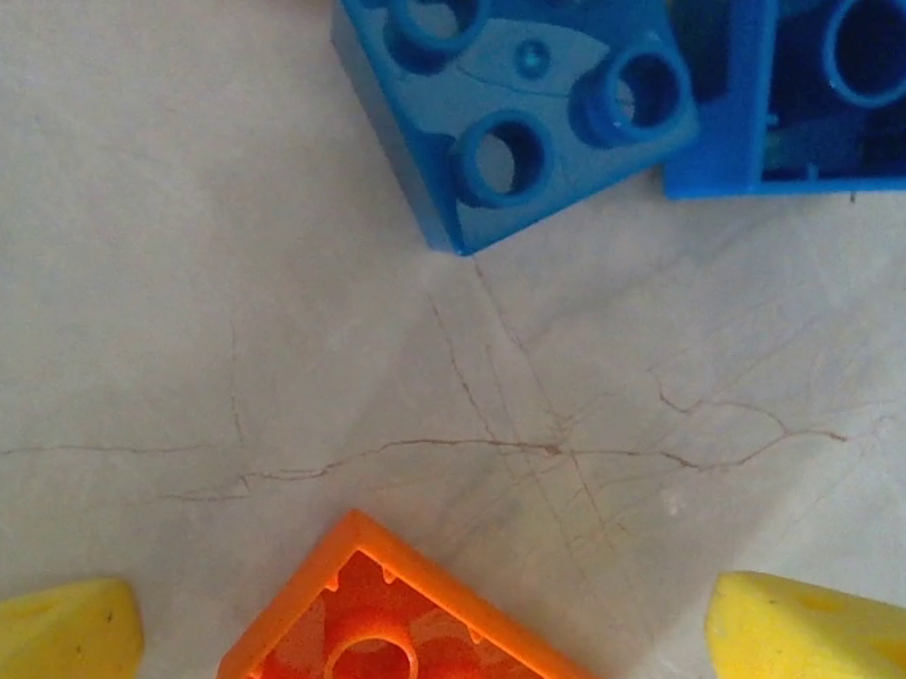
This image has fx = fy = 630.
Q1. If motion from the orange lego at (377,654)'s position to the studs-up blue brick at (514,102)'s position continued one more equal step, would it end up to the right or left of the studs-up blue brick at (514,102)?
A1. Right

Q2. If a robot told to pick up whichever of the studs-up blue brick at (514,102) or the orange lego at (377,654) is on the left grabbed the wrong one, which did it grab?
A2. The studs-up blue brick

